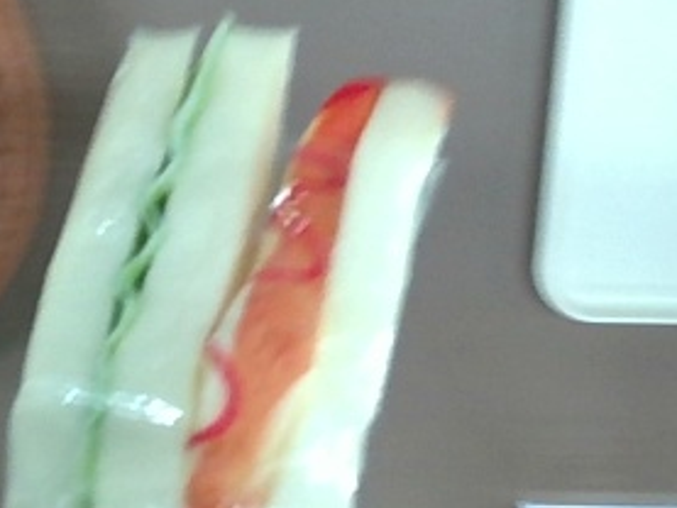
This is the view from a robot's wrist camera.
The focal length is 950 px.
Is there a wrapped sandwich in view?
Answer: yes
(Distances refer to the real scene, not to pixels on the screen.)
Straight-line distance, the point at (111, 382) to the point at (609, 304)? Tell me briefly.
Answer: That's roughly 44.4cm.
